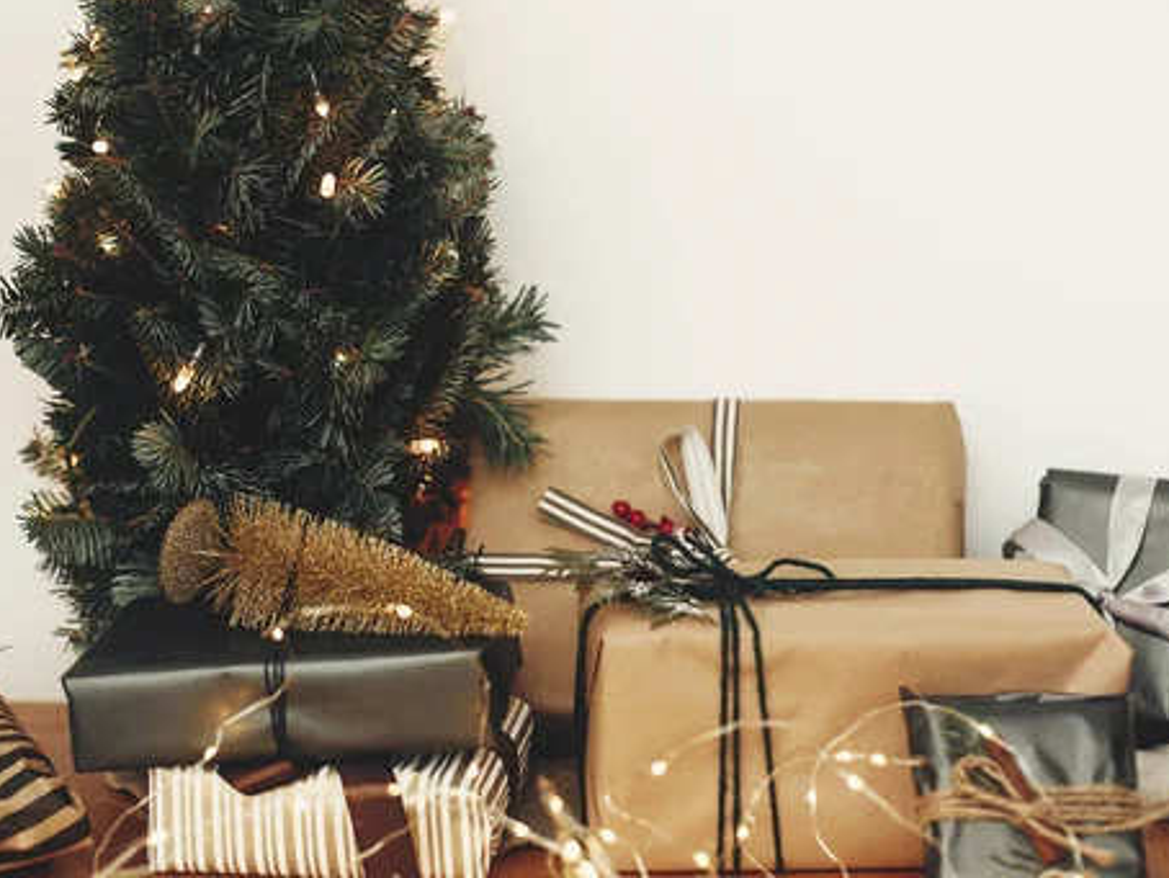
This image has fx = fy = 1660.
Input: Estimate the distance from the camera to the gray gift box at (x=1147, y=583). Use centimetres. Format: JSON
Output: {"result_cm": 113.3}
Input: Is the gold glitter tree ornament's width under 10 centimetres? Format: JSON
Output: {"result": true}
Input: Tell me the distance from the viewpoint to the gold glitter tree ornament. Use centimetres. Format: JSON
Output: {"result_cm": 103.3}
Input: How far away from the viewer does the black gift box at (x=307, y=719) sit in centimetres? Format: JSON
Output: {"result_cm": 98.2}
Input: I'm curious how long the black gift box at (x=307, y=719) is. Use centimetres. Format: JSON
Output: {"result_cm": 26.2}
Input: Tell me the actual length of the gold glitter tree ornament. Use centimetres. Format: JSON
Output: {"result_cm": 23.1}
